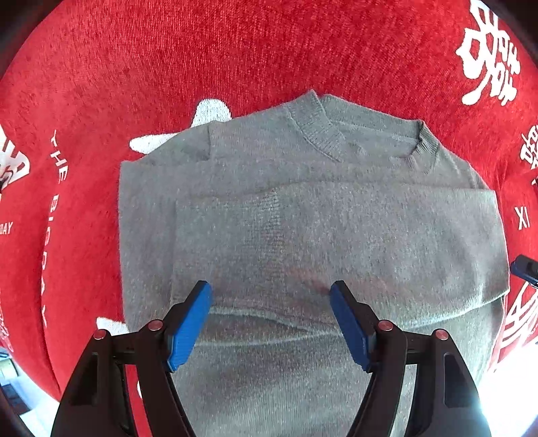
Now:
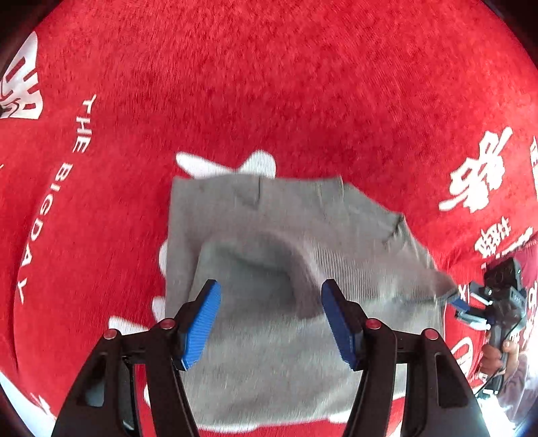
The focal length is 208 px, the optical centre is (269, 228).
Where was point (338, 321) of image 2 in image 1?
on the gripper
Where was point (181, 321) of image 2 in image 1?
on the gripper
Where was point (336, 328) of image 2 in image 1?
on the gripper
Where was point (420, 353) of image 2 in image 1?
on the gripper
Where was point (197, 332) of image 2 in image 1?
on the gripper
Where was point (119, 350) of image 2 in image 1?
on the gripper
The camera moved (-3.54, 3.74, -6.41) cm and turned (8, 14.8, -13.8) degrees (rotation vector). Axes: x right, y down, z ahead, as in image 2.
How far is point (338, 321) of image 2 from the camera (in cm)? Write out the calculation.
Match in image 1: it moves with the camera, so can't triangulate
Depth by eye ≈ 8.6 cm
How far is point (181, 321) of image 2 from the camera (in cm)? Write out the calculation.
Match in image 1: it moves with the camera, so can't triangulate
Depth by eye ≈ 7.9 cm
